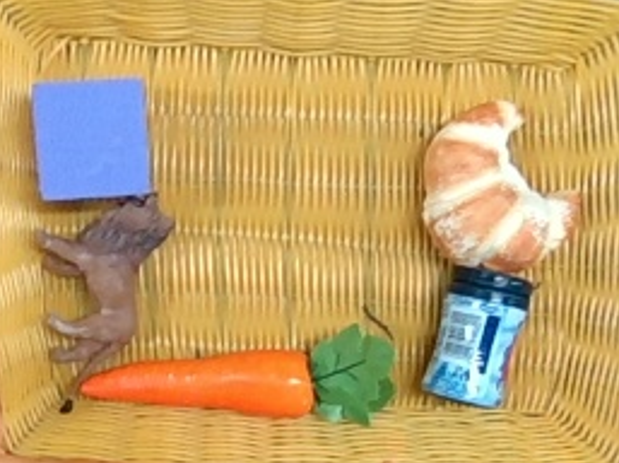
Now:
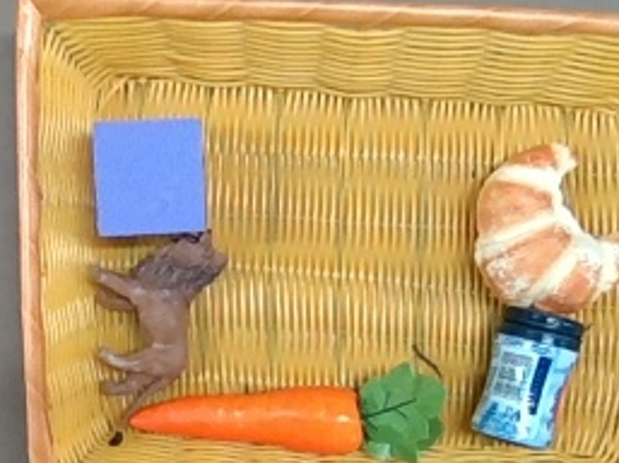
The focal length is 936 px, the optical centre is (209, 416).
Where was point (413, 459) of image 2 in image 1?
[364, 421]
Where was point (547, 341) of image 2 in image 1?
[496, 300]
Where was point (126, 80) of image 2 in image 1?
[68, 41]
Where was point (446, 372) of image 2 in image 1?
[397, 333]
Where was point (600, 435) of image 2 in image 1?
[551, 393]
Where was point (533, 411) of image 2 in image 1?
[482, 370]
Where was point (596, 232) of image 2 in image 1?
[543, 190]
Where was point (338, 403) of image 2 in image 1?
[289, 366]
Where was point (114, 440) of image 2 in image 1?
[64, 407]
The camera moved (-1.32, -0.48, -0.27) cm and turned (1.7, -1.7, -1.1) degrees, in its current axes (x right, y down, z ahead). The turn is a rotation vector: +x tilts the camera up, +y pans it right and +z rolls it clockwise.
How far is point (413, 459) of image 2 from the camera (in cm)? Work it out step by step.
Match in image 1: (364, 421)
Lens distortion: small
Corrected for the turn = (364, 421) rotated by (-1.7, 1.7, 1.1) degrees = (392, 452)
Disparity in x = 392 - 413 = -21 px
Pixels from centre = 392 - 209 = 183 px
Depth = (focal length · move right - pixels from centre · move ahead) / disparity = (936 · (-1.32) - 183 · (-0.27)) / (-21) = (-1235.52 - (-49.41)) / (-21) = -1186.11 / (-21) = 56.5 cm
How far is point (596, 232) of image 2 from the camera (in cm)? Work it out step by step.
Match in image 1: (543, 190)
Lens distortion: small
Corrected for the turn = (543, 190) rotated by (-1.7, 1.7, 1.1) degrees = (576, 224)
Disparity in x = 576 - 596 = -20 px
Pixels from centre = 576 - 209 = 367 px
Depth = (focal length · move right - pixels from centre · move ahead) / disparity = (936 · (-1.32) - 367 · (-0.27)) / (-20) = (-1235.52 - (-99.09)) / (-20) = -1136.43 / (-20) = 56.8 cm
